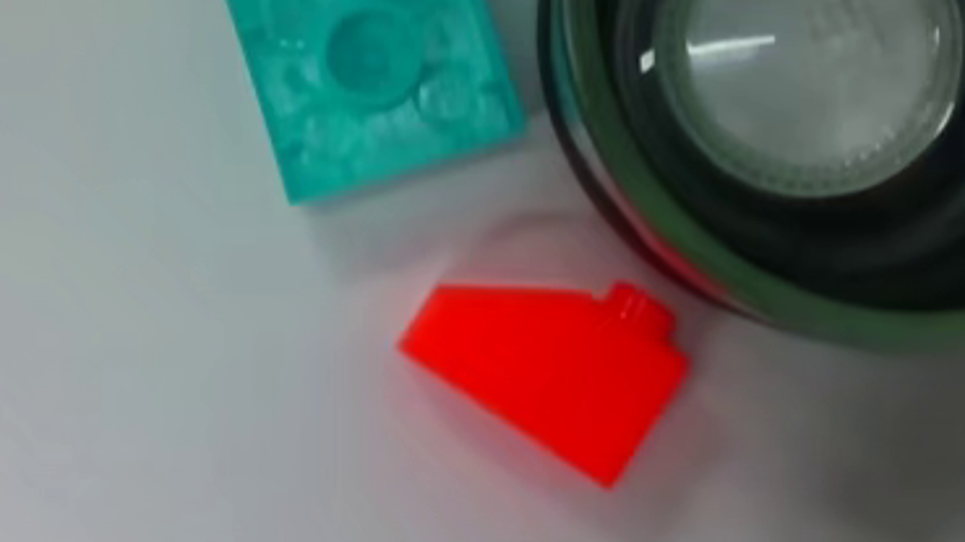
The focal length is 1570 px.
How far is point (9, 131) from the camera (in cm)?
21.2
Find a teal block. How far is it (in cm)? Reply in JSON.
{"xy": [371, 50], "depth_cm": 20.9}
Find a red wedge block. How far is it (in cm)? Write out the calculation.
Location: (554, 371)
Endpoints: (466, 284), (660, 415)
Span in the image = √((660 - 466)² + (415 - 284)²) = 234 px
Actual span ≈ 3.0 cm
Depth = focal length × actual span / span in the image = 1570 × 3.0 / 234 = 20.1 cm
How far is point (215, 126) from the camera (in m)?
0.213
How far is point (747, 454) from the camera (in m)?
0.210
